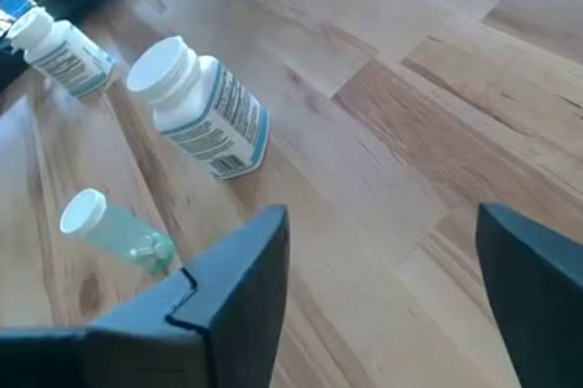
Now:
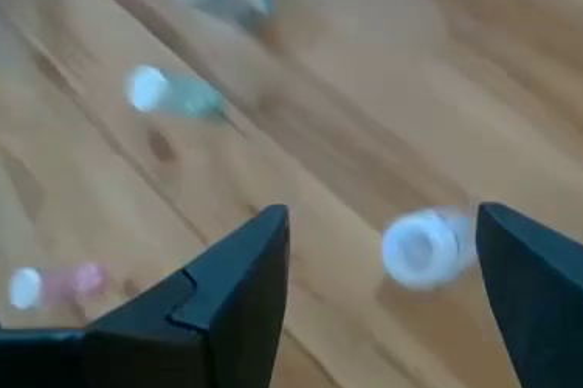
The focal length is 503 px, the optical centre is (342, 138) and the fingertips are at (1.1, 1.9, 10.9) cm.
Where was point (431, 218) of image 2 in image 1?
out of view
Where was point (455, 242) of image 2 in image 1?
out of view
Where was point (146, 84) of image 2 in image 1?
[83, 205]
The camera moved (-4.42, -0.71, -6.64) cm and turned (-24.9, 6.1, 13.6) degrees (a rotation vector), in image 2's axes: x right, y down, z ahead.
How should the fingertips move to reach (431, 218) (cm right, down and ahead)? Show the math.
In image 1: out of view, so can't triangulate
Estimated depth ≈ 22.8 cm
Right of the camera = (x - centre x) * depth / focal length = (431 - 342) * 22.8 / 503 = 4.0 cm
Down from the camera = (y - centre y) * depth / focal length = (218 - 138) * 22.8 / 503 = 3.6 cm
From the fingertips = (right, down, depth) - fingertips = (4.0, 3.6, 22.8) - (1.1, 1.9, 10.9) = (2.9, 1.7, 11.9) cm
Would closing now pinch that exact spot? no
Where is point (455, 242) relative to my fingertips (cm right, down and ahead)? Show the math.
In image 1: out of view, so can't triangulate
Estimated depth ≈ 22.7 cm
Right of the camera = (x - centre x) * depth / focal length = (455 - 342) * 22.7 / 503 = 5.1 cm
Down from the camera = (y - centre y) * depth / focal length = (242 - 138) * 22.7 / 503 = 4.7 cm
From the fingertips = (right, down, depth) - fingertips = (5.1, 4.7, 22.7) - (1.1, 1.9, 10.9) = (4.0, 2.8, 11.8) cm
Would closing now pinch that exact spot? no
